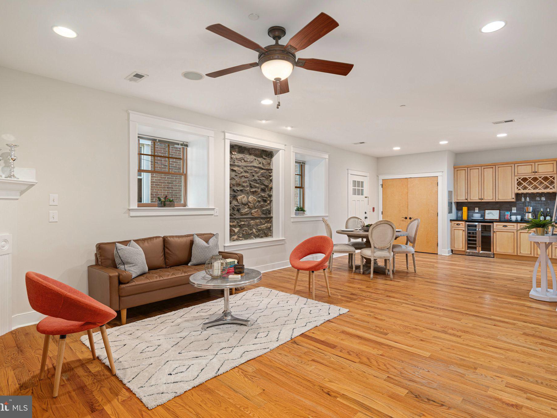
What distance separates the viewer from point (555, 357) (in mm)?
2555

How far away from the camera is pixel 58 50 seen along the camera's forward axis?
286 cm

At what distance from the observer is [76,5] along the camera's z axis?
220 cm

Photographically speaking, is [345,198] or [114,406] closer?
[114,406]

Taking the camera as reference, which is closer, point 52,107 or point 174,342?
point 174,342

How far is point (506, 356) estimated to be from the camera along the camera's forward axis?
2.58m

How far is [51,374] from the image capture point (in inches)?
90.5

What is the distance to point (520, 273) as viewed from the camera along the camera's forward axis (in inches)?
227

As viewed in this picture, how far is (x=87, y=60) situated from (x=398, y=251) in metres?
5.23

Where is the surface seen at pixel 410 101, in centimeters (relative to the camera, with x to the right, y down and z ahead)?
(179, -145, 426)

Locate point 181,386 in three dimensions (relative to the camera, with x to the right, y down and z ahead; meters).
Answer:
(-0.67, 1.22, 2.16)

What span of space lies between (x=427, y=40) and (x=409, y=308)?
2874mm

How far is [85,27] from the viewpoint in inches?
97.8

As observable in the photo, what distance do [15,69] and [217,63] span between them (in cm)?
211

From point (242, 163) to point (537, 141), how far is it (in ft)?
21.3

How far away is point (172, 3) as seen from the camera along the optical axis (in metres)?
2.19

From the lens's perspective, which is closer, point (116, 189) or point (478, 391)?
point (478, 391)

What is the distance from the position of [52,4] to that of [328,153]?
5.82 metres

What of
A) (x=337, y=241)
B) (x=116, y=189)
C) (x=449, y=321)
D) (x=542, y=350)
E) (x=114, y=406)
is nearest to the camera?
(x=114, y=406)

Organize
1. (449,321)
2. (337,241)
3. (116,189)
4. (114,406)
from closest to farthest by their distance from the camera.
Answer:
(114,406)
(449,321)
(116,189)
(337,241)

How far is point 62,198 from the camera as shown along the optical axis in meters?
3.53

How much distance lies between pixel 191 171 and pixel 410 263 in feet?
16.2

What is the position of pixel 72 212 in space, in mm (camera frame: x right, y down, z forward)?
(-2381, 37, 3605)
